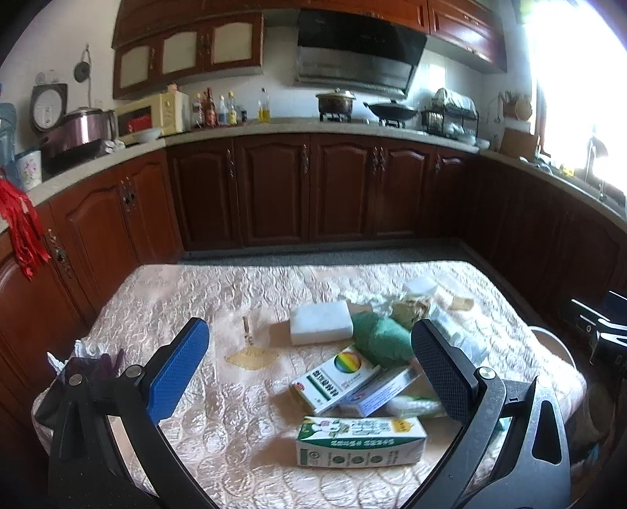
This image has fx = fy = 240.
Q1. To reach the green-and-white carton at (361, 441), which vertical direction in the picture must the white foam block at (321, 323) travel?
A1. down

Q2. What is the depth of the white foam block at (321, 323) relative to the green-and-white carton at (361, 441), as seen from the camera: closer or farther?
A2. farther

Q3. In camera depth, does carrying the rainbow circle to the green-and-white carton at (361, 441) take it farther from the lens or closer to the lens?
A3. closer

